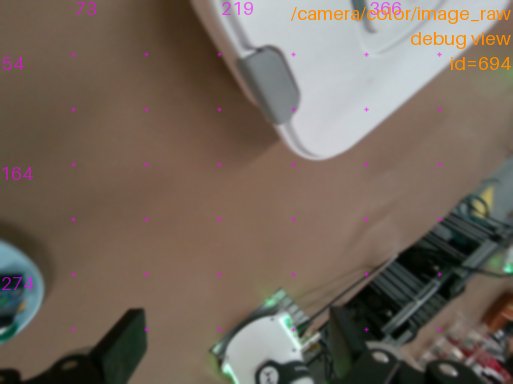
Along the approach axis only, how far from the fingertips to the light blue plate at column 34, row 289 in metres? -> roughly 0.211 meters
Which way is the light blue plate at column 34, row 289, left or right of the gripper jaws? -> left
